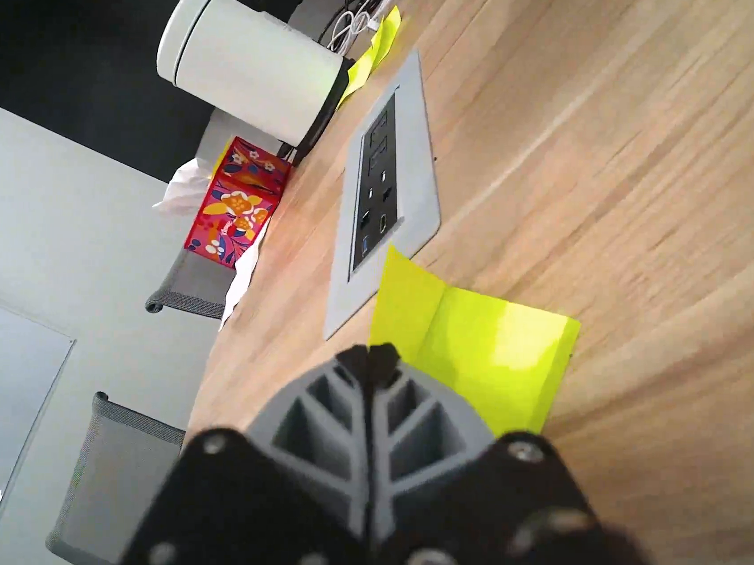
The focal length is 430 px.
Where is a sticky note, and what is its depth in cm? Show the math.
Position in the image: (501, 353)
Edge pixels: (374, 311), (559, 386)
Apparent span = √((559 − 374)² + (386 − 311)²) = 200 px
Real span ≈ 6.4 cm
Distance from the camera = focal length × real span / apparent span = 430 × 6.4 / 200 = 13.8 cm
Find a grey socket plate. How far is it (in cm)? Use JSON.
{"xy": [419, 209], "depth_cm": 23.7}
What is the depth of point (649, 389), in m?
0.091
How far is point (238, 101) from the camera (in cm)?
65.4
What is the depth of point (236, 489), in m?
0.065
